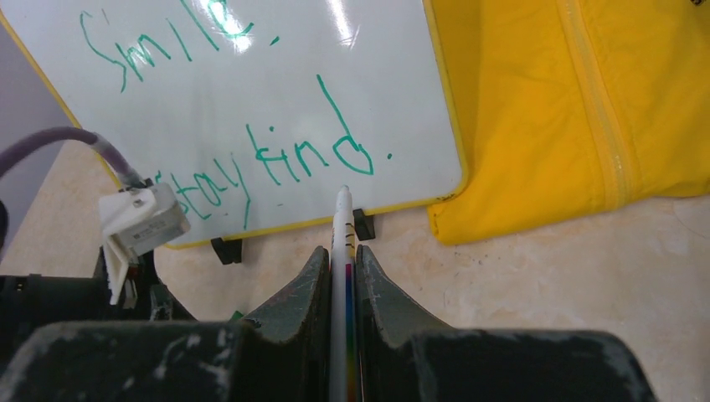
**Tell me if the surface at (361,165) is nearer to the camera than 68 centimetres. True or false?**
True

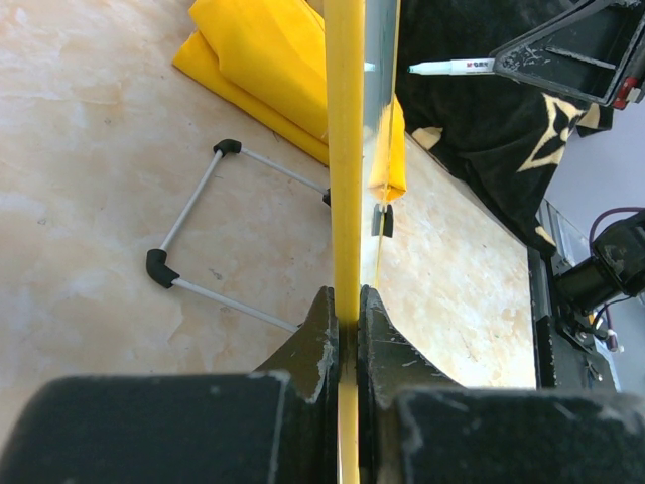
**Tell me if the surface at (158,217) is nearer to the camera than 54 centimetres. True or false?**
True

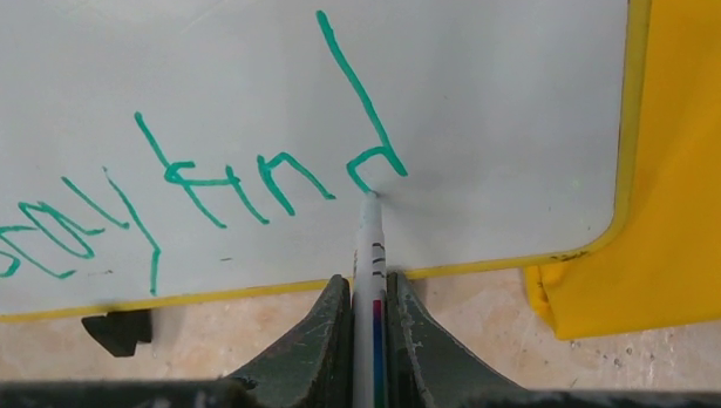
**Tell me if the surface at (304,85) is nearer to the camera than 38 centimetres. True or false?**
True

